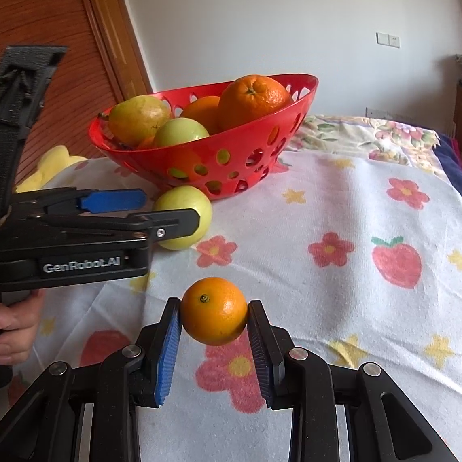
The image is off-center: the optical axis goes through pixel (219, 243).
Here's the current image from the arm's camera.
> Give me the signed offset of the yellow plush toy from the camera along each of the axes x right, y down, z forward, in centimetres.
[-44.5, -22.9, 57.9]
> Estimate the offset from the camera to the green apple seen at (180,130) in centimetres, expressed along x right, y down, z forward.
[-2.6, -8.5, 17.8]
